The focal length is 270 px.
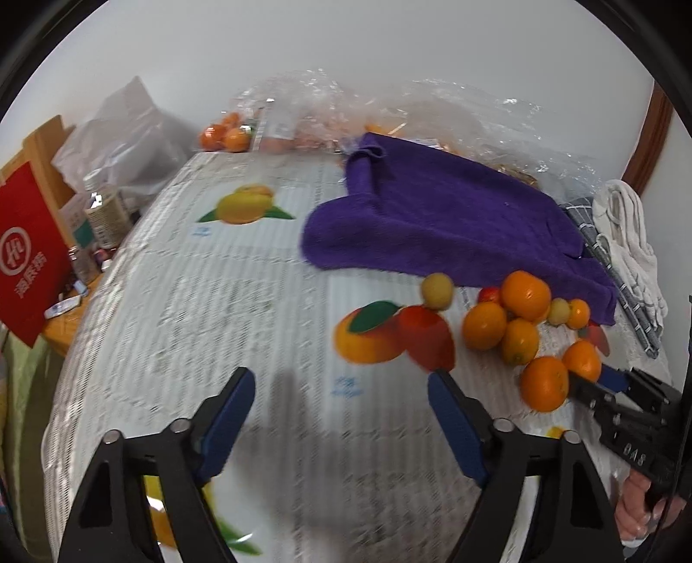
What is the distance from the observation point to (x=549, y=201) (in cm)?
31.4

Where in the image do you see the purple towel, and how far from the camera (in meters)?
(454,216), 0.259 meters

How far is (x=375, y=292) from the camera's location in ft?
0.61

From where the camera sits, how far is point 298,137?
28.0 centimetres

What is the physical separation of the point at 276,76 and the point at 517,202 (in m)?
0.40

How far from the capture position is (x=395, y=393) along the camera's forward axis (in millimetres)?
145

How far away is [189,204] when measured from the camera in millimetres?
220

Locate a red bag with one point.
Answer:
(25, 260)

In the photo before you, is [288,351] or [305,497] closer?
[305,497]

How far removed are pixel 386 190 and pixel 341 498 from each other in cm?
27.2

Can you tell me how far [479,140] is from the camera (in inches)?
12.60

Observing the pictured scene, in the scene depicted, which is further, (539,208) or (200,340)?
(539,208)

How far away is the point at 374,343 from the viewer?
162 mm

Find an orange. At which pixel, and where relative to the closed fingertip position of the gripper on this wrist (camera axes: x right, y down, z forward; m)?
(543, 383), offset (0.132, 0.019, 0.000)

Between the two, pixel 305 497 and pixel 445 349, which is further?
pixel 445 349

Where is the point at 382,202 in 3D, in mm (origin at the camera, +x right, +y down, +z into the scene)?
(40, -97, 247)

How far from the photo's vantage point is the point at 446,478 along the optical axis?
115 millimetres

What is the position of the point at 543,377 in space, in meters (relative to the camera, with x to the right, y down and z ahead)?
(0.132, 0.050, 0.132)

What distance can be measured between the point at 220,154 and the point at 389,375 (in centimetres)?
33.7
